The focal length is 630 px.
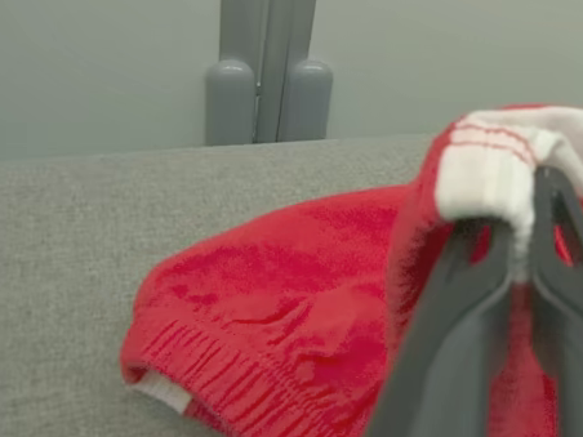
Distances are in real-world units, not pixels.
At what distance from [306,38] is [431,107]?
16.4 centimetres

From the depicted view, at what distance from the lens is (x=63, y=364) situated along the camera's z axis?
0.22 m

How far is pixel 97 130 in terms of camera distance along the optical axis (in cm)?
60.5

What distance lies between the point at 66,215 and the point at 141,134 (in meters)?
0.36

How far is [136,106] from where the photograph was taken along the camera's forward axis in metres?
0.60

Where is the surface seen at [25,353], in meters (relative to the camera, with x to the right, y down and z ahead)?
(-0.074, 0.039, 0.221)

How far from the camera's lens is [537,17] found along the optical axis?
1.964ft

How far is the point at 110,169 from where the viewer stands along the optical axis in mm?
296

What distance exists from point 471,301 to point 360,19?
0.54m

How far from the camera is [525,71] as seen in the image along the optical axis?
647 mm

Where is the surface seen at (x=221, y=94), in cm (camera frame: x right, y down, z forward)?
(-5.9, -11.1, 59.7)

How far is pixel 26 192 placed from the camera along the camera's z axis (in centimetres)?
27.9

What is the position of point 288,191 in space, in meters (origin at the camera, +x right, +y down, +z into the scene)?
(0.000, -0.012, 0.287)

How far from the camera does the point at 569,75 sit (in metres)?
0.67

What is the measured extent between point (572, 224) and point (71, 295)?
0.619 ft

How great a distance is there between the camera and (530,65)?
25.30 inches

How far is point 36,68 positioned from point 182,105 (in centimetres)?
11.0
